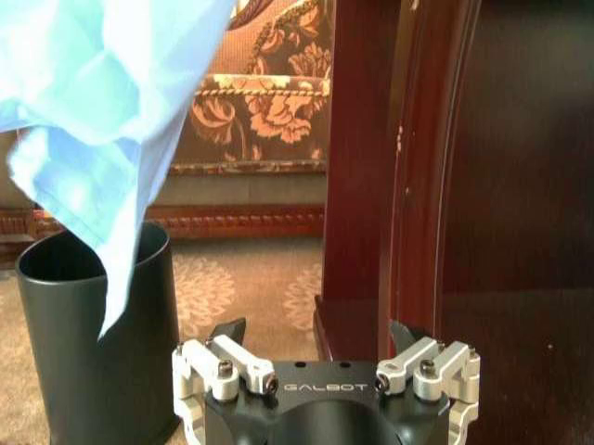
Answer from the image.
> Tell which is farther away: the spot at pixel x=461, y=55 or the trash bin near x=93, y=344.
Looks like the trash bin near x=93, y=344.
> Which one is more in the foreground, the spot at pixel x=421, y=190 or the spot at pixel x=343, y=116?
The spot at pixel x=421, y=190 is the nearer one.
> Which is at less depth: the spot at pixel x=231, y=119 or the spot at pixel x=74, y=309?
That would be the spot at pixel x=74, y=309.
> How far apart, point to point, are the trash bin near x=93, y=344 and the spot at pixel x=461, y=55, in mm?
About 561 mm, straight-line.
> Say the depth of the spot at pixel x=431, y=171. Report lengths in mm.
Roughly 340 mm from the viewpoint.
> What depth does the camera see the spot at pixel x=311, y=244 at, in mm?
Maybe 1171 mm.
